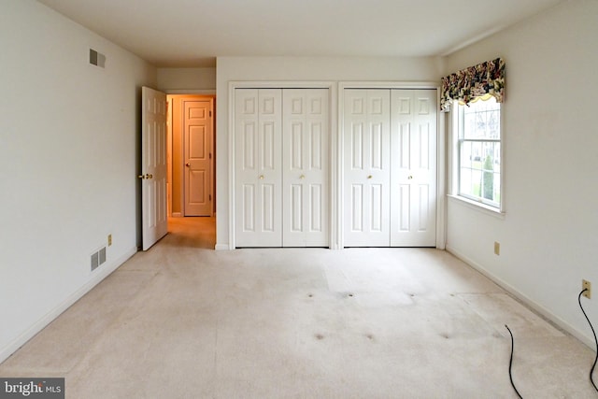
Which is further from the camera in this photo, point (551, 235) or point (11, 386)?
point (551, 235)

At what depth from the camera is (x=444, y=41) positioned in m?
4.27

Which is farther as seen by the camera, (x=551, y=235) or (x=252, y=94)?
(x=252, y=94)

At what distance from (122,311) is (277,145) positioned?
268 cm

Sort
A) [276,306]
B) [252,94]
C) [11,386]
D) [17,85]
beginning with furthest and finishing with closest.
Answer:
[252,94] > [276,306] > [17,85] > [11,386]

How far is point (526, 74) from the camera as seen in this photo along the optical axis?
11.3 feet

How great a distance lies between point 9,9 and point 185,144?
503 cm

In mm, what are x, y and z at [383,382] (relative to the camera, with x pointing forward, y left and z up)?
(2254, -452, -979)

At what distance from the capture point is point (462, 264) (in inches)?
179

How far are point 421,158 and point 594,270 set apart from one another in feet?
8.74

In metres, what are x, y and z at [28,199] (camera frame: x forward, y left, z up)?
(2.80, 1.80, 0.00)

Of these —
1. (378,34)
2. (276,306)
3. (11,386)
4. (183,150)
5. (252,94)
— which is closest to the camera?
(11,386)

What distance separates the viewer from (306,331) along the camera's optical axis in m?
2.89

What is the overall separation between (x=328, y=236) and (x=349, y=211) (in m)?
0.41

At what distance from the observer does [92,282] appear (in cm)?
379

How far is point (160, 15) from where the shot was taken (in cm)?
337

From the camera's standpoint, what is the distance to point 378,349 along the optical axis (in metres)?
2.62

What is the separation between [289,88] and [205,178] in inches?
127

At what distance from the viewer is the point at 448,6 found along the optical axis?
316 centimetres

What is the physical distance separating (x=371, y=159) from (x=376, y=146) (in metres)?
0.17

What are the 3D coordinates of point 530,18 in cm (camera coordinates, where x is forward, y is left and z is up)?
(335, -184, 144)

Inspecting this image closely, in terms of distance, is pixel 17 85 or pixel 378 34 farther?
pixel 378 34

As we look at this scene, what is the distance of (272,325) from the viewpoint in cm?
299
